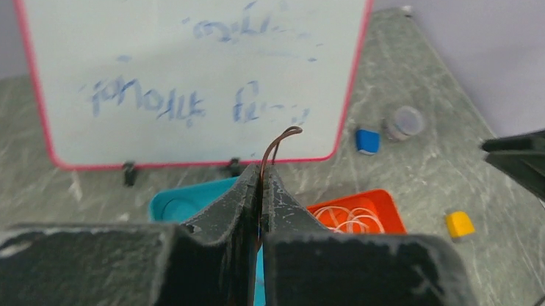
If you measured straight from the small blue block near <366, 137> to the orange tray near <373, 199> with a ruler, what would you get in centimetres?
around 12.0 centimeters
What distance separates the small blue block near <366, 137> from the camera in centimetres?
around 60.3 centimeters
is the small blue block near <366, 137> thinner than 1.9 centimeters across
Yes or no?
no
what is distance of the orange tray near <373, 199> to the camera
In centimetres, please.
around 55.0 centimeters
